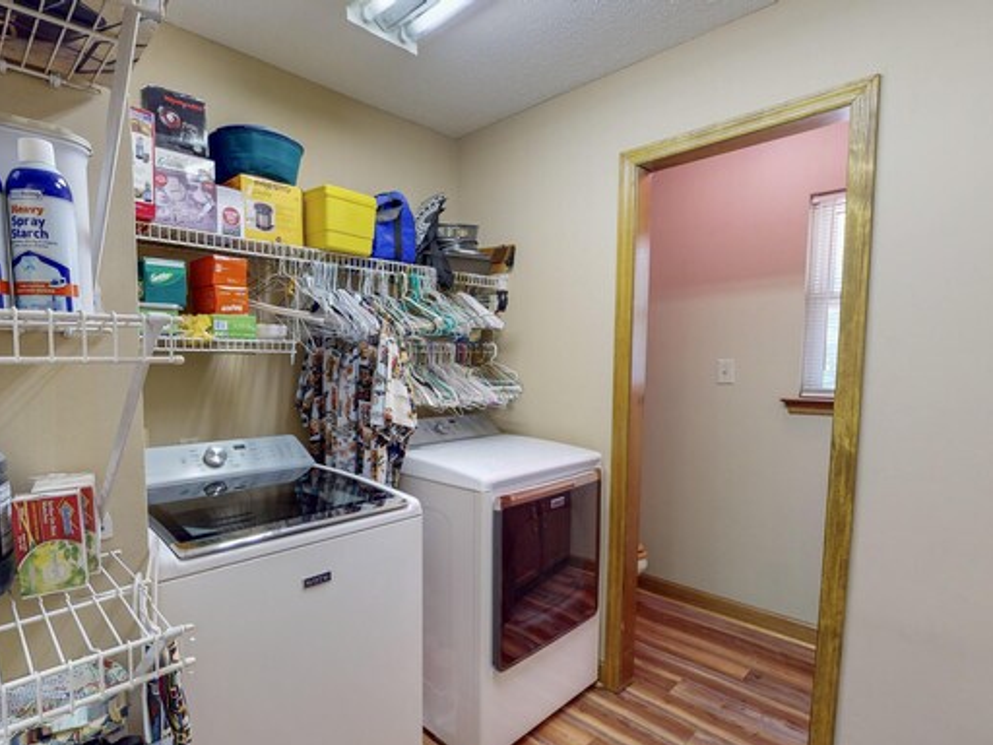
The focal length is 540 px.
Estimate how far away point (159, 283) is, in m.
1.54
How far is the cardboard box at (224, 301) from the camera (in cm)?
166.9
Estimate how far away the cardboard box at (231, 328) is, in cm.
165.5
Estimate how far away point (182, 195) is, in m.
1.59
